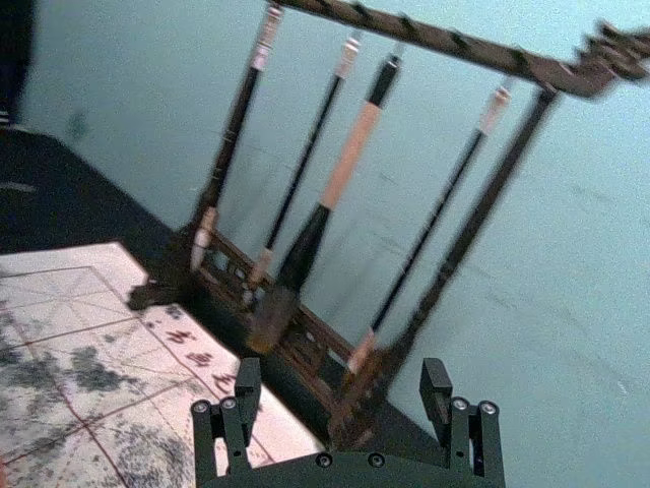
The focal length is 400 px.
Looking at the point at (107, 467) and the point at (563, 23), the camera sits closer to the point at (107, 467).
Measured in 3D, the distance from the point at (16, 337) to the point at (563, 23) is 21.0 in.
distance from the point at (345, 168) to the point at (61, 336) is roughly 11.4 in
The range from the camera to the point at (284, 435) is 13.7 in.
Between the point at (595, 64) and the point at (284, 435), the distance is 13.5 in.
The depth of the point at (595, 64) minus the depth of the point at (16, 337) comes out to -5.1 in.
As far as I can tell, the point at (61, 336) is 13.8 in from the camera.
